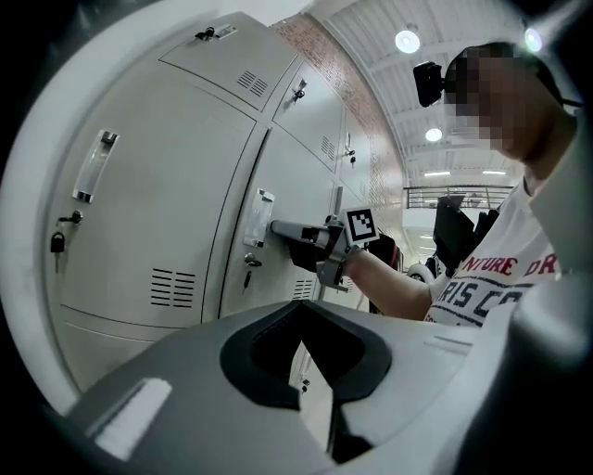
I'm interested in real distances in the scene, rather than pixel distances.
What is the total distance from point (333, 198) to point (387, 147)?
3637mm

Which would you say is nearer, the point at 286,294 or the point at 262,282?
the point at 262,282

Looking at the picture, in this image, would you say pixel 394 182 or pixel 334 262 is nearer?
pixel 334 262

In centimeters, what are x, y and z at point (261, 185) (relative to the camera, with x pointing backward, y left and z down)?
(-26.6, 7.0, -10.2)

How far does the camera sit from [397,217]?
3189mm

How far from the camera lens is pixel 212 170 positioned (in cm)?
20.1

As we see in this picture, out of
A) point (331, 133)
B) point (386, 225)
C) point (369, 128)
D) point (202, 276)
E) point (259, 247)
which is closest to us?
point (202, 276)

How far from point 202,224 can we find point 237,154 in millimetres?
143

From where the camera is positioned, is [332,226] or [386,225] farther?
[386,225]

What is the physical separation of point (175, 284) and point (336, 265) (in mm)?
266

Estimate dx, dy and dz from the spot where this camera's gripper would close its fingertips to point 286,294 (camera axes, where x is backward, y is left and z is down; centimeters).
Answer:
(-21.3, 3.2, 8.8)

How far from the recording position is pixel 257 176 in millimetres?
258

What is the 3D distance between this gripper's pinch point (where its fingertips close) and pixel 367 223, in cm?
18.1

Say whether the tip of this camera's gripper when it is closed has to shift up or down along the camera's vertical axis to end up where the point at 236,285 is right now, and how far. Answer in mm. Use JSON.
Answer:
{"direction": "down", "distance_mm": 38}

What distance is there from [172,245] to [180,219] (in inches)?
1.60

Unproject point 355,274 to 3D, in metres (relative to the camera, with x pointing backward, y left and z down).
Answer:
(-0.258, -0.115, 0.075)

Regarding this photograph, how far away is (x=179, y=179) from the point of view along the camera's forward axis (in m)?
0.17

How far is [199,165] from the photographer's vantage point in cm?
18.6

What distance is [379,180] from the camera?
2.09m

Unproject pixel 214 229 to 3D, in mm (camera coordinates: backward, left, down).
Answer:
(-212, 136, -11)

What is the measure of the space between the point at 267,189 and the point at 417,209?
528.6 cm

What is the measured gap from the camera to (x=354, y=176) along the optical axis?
54.6cm

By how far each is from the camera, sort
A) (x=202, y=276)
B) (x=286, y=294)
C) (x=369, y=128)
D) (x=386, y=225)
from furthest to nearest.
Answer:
(x=386, y=225), (x=369, y=128), (x=286, y=294), (x=202, y=276)

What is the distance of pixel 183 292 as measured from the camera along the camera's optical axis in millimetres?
178

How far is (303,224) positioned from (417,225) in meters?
5.08

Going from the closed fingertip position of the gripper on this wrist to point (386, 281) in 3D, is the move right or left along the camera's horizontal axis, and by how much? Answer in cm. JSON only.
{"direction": "right", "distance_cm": 16.3}

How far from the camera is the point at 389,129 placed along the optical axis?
3069 millimetres
